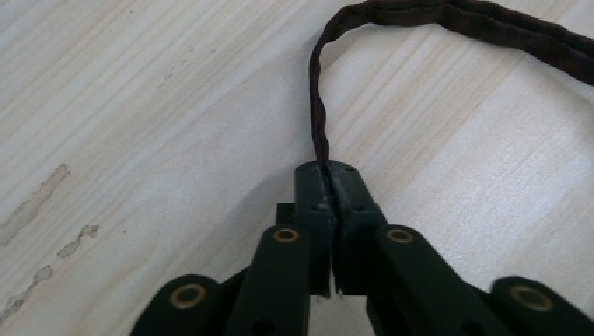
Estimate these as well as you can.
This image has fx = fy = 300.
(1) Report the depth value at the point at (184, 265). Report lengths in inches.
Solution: 4.4 inches
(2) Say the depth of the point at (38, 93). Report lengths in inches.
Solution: 4.9 inches
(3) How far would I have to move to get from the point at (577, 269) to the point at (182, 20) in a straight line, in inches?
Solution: 6.8 inches
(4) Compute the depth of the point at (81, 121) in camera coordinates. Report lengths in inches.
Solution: 4.8 inches
